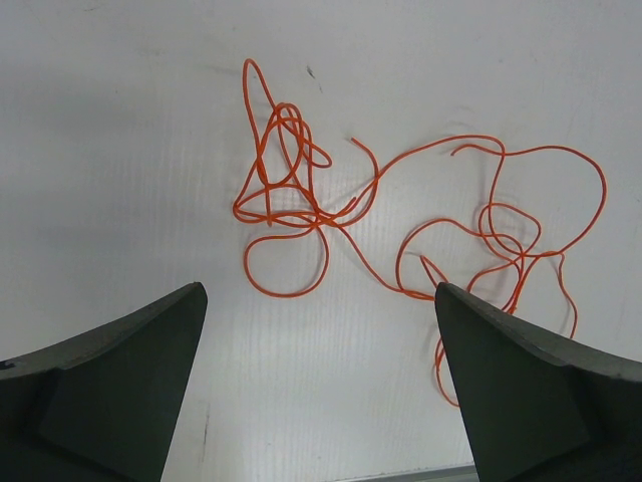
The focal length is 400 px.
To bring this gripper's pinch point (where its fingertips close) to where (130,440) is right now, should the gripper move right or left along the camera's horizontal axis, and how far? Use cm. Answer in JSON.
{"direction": "left", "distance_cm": 4.1}

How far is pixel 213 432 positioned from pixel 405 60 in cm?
26.4

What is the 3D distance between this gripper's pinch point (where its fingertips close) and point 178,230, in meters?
0.109

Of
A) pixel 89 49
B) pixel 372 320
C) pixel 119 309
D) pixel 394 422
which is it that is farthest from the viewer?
pixel 394 422

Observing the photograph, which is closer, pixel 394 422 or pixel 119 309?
pixel 119 309

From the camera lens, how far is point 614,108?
0.296 metres

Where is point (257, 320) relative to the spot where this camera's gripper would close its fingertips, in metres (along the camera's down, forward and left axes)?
(0.028, 0.098, 0.031)

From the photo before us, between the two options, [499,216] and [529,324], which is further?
[499,216]

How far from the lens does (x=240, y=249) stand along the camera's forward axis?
0.778 feet

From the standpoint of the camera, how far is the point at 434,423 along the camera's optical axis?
0.300m

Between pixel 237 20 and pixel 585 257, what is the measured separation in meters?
0.310

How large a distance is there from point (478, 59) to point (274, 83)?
5.51 inches

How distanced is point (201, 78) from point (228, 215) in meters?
0.076

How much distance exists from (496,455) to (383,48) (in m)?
0.224

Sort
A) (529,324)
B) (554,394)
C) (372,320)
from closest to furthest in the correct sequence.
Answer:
(554,394) < (529,324) < (372,320)

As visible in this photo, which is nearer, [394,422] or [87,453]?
[87,453]

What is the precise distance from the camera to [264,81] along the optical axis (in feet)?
0.739

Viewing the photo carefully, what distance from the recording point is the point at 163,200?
22.1 cm

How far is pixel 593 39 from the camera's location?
278 mm

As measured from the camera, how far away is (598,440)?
61 mm

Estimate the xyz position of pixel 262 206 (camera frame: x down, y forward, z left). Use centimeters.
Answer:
(-2.5, 23.6, 2.8)

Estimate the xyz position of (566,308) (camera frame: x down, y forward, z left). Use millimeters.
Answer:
(49, 316, -211)

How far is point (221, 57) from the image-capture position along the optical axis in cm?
21.7

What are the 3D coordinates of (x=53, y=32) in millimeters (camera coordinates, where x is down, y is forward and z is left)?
(-105, 196, 124)

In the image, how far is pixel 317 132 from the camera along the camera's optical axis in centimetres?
23.8

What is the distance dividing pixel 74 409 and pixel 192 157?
0.553 feet

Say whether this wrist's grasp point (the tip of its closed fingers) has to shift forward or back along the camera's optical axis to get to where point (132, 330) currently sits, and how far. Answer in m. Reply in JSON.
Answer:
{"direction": "back", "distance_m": 0.050}
